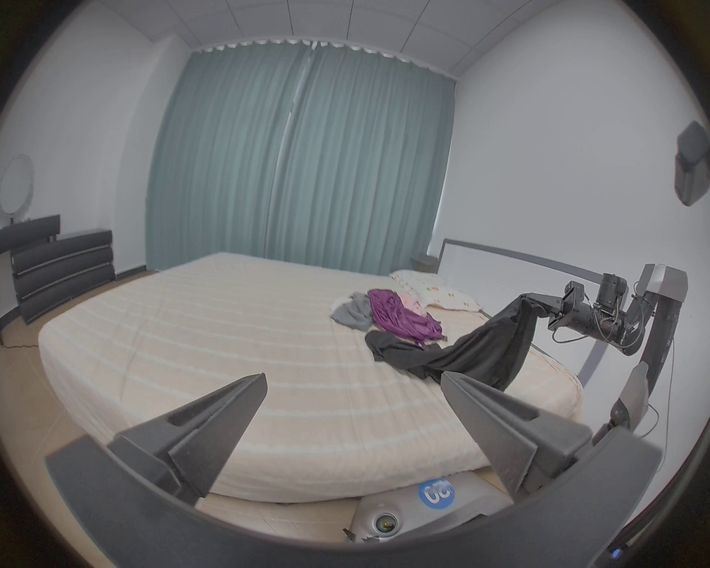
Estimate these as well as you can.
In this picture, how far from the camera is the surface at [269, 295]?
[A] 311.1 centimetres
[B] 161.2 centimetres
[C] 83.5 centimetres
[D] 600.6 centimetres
[C]
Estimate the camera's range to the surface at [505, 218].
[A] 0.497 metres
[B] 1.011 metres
[B]
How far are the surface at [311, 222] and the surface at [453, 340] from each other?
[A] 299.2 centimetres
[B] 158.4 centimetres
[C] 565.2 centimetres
[B]
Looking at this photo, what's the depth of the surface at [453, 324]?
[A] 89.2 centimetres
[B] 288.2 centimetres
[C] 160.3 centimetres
[A]
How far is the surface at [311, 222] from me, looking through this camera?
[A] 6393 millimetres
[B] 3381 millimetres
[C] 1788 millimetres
[C]
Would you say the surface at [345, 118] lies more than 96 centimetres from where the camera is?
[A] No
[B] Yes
[B]
